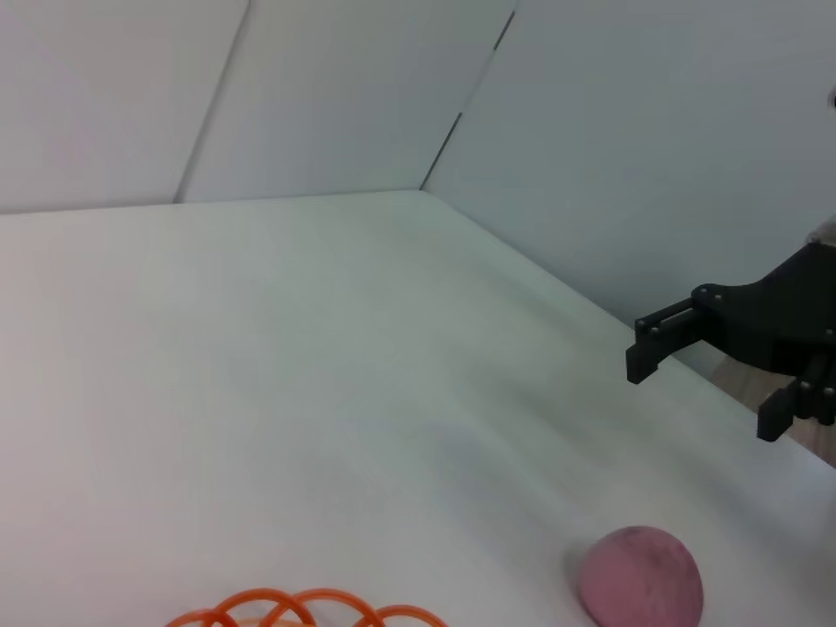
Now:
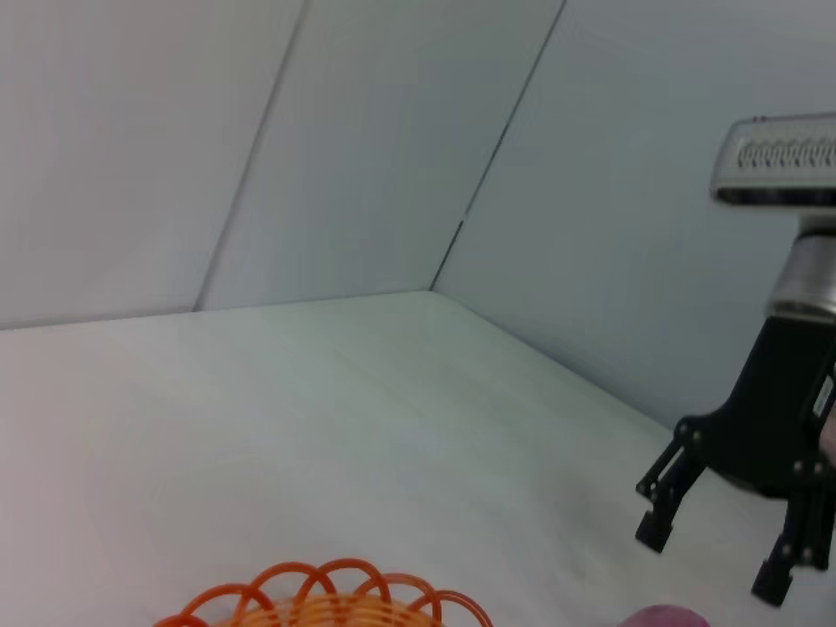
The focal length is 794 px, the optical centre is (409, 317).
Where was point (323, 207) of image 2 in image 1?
[313, 96]
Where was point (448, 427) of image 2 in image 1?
[434, 338]
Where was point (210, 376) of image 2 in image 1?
[191, 276]
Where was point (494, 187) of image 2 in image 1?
[495, 82]
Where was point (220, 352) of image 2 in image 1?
[201, 249]
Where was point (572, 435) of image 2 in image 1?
[558, 349]
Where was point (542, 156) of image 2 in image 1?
[548, 50]
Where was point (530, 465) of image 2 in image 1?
[515, 379]
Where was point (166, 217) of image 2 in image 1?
[144, 101]
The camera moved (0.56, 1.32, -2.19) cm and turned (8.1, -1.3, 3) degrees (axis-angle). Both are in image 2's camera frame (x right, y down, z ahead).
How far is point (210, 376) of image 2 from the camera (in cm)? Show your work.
In image 1: (191, 276)
Lens distortion: small
Corrected for the turn = (191, 276) rotated by (-8.1, 1.3, -3) degrees = (211, 399)
Parallax in y = 399 − 376 = 23 px
Pixels from centre = 399 − 317 = 82 px
Depth = (focal length × move down − pixels from centre × move ahead) / parallax = (794 × 1.32 − 82 × (-2.19)) / 23 = (1048.08 − (-179.58)) / 23 = 1227.66 / 23 = 53.4 cm
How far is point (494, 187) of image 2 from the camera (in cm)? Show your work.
In image 1: (495, 82)
Lens distortion: small
Corrected for the turn = (495, 82) rotated by (-8.1, 1.3, -3) degrees = (501, 195)
Parallax in y = 195 − 187 = 8 px, too small to triangulate
Estimated depth ≈ 91.2 cm
